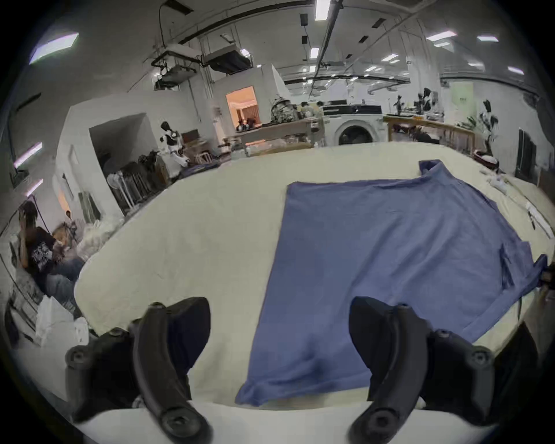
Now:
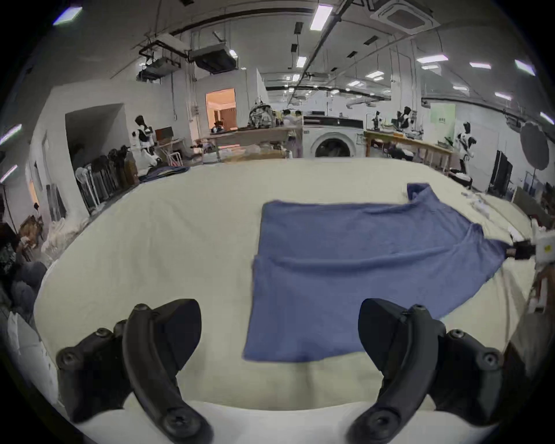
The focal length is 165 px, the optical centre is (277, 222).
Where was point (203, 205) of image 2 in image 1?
[236, 191]
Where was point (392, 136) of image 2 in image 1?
[413, 120]
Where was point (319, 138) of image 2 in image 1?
[341, 127]
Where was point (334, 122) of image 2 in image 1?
[352, 110]
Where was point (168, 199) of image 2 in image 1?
[205, 190]
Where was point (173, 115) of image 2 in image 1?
[196, 118]
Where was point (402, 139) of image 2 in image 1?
[424, 122]
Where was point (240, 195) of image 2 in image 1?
[267, 181]
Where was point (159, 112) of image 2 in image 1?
[182, 116]
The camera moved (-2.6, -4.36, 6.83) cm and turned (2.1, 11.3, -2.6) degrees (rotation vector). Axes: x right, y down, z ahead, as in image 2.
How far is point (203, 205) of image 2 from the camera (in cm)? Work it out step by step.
Same point in image 1: (236, 191)
Lens distortion: too large to triangulate
Depth by eye ≈ 42.1 cm
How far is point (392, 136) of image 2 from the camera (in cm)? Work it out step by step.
Same point in image 1: (413, 120)
Lens distortion: too large to triangulate
Depth by eye ≈ 125.4 cm
